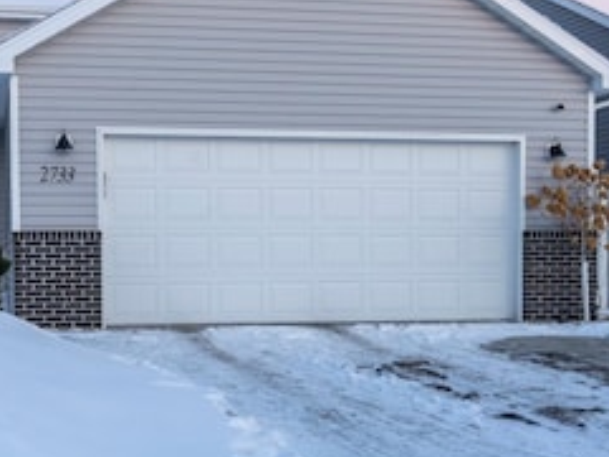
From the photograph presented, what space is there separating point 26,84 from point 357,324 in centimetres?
470

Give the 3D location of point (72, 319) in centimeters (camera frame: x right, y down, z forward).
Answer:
(-265, 104, 1136)

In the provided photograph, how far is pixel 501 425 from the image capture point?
21.2 ft

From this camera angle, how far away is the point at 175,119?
11.8 m

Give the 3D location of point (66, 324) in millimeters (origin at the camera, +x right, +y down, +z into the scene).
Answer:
(-2705, 1095, 11343)

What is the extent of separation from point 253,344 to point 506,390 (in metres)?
3.17

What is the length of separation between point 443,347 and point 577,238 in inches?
131

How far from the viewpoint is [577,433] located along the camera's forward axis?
6.28 meters

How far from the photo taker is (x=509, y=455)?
5.62 meters

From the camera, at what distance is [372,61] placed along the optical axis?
1233cm

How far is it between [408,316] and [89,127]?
4431 mm

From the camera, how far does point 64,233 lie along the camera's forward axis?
450 inches

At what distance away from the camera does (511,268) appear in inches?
501

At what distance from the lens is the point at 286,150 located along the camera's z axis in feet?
39.9

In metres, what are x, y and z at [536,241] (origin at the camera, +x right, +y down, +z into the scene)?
(2.90, 0.17, 12.70)

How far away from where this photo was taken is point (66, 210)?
11470mm

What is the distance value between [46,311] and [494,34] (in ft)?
20.9

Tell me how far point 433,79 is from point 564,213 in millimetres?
2323
